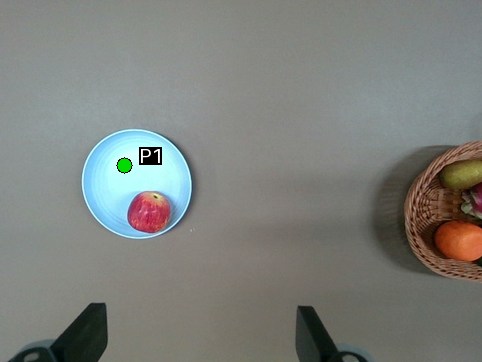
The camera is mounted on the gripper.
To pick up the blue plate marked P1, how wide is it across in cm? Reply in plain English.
Close to 19.9 cm.

